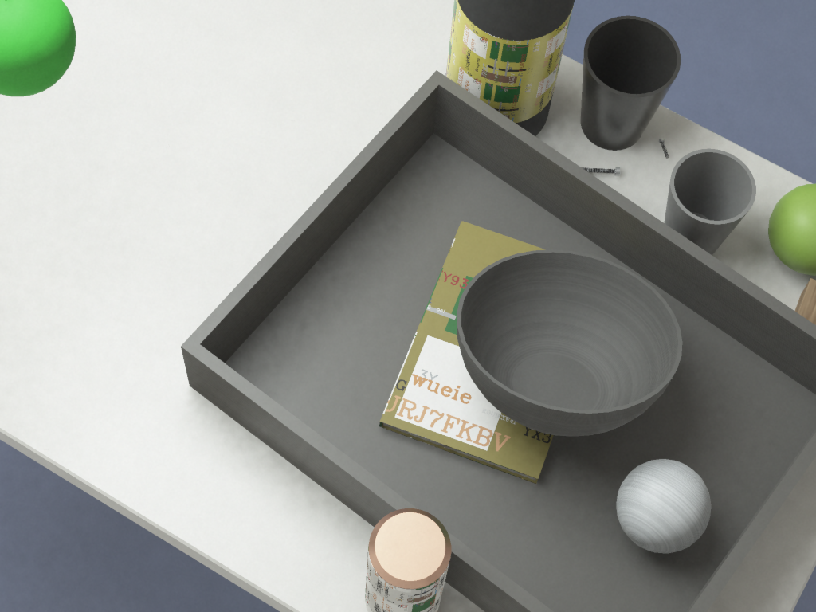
Less than 200 centimeters from the camera: is that where the can at (x=406, y=562) is? True or false? true
Less than 200 centimeters from the camera: is that where the ball at (x=663, y=506) is? True or false? true
Less than 200 centimeters from the camera: is that where the cup at (x=708, y=197) is? True or false? true
Less than 300 centimeters from the camera: is that where the spot at pixel (x=229, y=198) is? True or false? true
